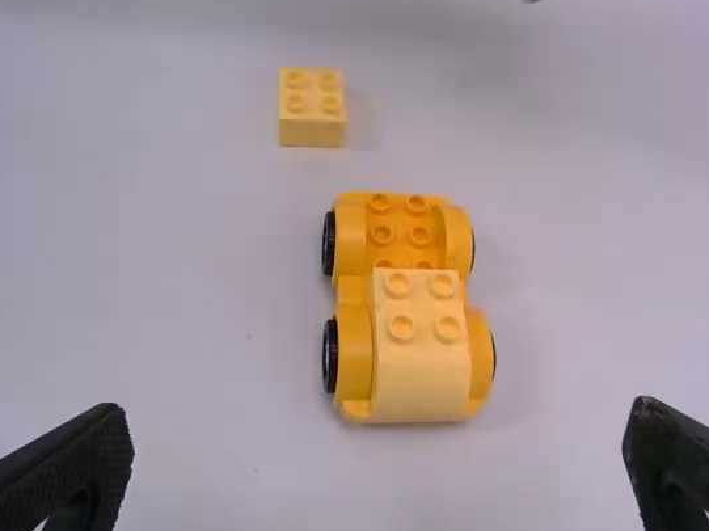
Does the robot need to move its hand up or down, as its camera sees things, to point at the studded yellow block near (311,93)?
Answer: up
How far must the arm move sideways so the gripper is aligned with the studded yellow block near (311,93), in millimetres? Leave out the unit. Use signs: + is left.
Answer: 31
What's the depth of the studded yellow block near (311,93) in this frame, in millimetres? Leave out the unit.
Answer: 248
